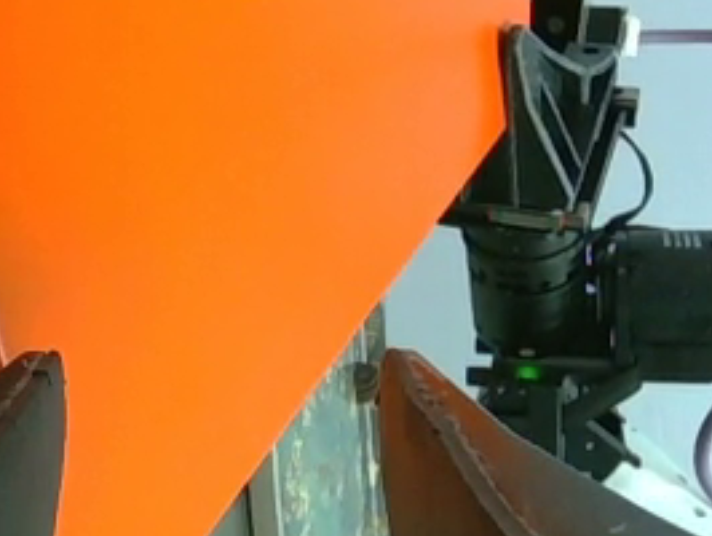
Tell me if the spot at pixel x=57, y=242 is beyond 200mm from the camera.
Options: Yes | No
No
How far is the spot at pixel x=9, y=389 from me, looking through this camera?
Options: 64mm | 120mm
120mm
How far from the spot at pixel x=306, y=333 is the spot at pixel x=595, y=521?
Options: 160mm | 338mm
160mm
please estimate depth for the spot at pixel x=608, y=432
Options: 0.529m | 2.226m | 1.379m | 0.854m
0.529m
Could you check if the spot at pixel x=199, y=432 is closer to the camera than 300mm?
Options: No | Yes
Yes
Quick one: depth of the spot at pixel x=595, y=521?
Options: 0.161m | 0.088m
0.088m
